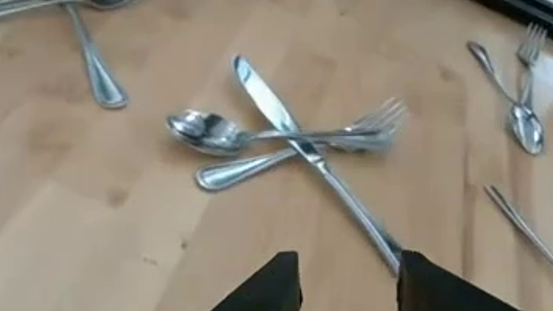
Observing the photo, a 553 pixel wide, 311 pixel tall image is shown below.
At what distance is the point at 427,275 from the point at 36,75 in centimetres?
35.2

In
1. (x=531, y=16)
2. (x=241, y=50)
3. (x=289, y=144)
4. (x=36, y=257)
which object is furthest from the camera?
(x=531, y=16)

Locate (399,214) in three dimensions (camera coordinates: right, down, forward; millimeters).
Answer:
(95, 46, 384)

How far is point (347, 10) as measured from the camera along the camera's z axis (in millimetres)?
574

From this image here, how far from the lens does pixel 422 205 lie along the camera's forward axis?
1.306 ft

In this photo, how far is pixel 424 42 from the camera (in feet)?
1.897

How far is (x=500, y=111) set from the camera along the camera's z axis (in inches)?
20.91

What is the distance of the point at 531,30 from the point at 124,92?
57.9 centimetres

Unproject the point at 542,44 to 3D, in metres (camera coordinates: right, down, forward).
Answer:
(0.365, -0.152, 0.681)

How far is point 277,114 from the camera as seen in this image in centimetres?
40.2

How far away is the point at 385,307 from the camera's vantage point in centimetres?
32.3

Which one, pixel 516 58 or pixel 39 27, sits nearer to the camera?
pixel 39 27

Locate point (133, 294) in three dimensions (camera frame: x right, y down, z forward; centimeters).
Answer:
(-7.9, 7.8, 28.2)

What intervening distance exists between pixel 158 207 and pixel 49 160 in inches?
2.91

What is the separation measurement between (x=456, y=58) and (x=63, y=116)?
42.7 centimetres

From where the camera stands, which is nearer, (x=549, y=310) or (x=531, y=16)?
(x=549, y=310)

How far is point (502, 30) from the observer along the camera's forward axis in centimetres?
67.2

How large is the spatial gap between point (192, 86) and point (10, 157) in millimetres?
145

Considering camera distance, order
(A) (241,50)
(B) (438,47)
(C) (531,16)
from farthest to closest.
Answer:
(C) (531,16), (B) (438,47), (A) (241,50)

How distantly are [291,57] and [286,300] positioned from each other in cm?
41.5

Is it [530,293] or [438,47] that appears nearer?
[530,293]

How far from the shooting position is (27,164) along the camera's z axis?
0.319 metres

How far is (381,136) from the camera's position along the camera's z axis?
43.4 centimetres
